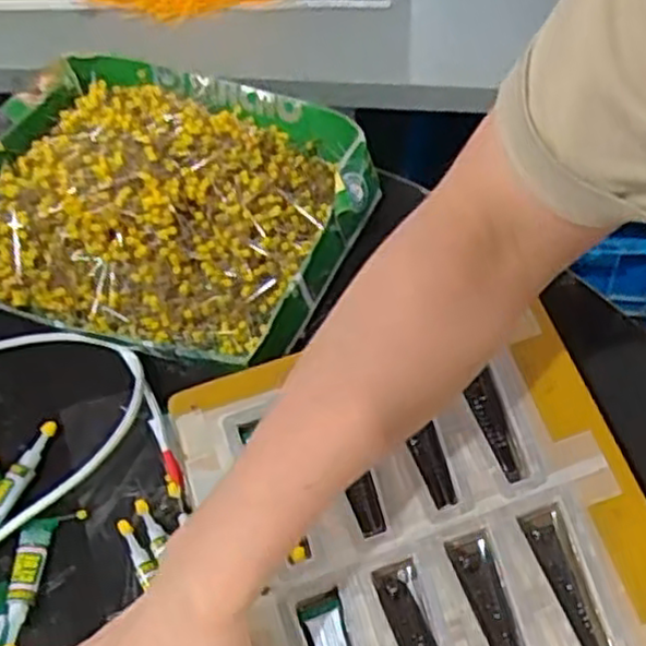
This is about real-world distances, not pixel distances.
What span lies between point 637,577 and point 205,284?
1.099 ft

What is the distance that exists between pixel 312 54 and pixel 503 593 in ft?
1.784

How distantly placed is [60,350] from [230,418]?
6.25 inches

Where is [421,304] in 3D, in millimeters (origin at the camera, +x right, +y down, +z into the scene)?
(45, -6, 346)

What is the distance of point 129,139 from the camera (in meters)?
0.595

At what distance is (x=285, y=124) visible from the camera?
0.621 m

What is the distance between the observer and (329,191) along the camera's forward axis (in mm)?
590

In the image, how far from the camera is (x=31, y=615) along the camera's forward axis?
1.465 ft

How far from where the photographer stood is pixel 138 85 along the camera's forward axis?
2.099ft

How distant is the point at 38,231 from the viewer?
22.82 inches

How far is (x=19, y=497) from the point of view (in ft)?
1.605

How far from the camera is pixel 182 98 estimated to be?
2.063ft

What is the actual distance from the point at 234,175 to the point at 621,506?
13.69 inches

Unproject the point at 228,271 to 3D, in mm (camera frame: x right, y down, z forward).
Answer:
(-56, -27, 549)

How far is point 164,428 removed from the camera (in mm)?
491

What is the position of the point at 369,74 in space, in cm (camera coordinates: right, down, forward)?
(5.1, -21.0, 75.7)
